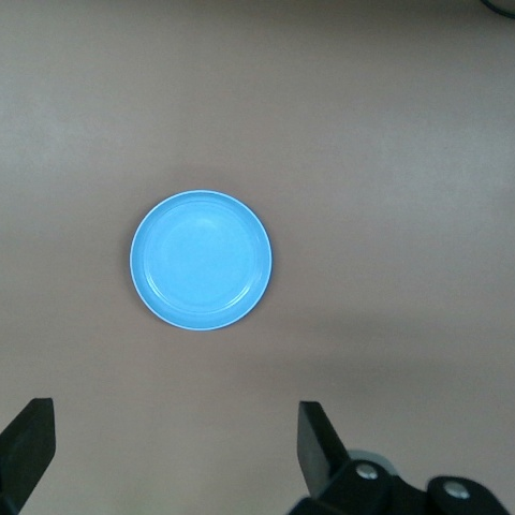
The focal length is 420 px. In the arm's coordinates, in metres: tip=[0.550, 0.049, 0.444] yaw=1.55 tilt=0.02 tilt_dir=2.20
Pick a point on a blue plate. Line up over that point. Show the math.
Blue plate: pixel (201, 249)
Spot straight below the gripper: (193, 268)
Offset right in the picture ≈ 0.011 m
Offset up in the picture ≈ 0.026 m
Picture right, in the arm's axes = (cos(yaw), sin(yaw)) = (cos(1.55), sin(1.55)) = (0.021, 1.000)
Picture up, in the arm's axes = (-sin(yaw), cos(yaw)) = (-1.000, 0.021)
Move = offset right · picture right + offset up · picture up = 0.011 · (0.021, 1.000) + 0.026 · (-1.000, 0.021) = (-0.026, 0.012) m
New position = tip + move = (0.550, 0.049) + (-0.026, 0.012) = (0.524, 0.061) m
Length of the move = √((-0.026)² + 0.012²) = 0.029 m
Lined up already (within 0.02 m)? 0.029 ≥ 0.02, so no
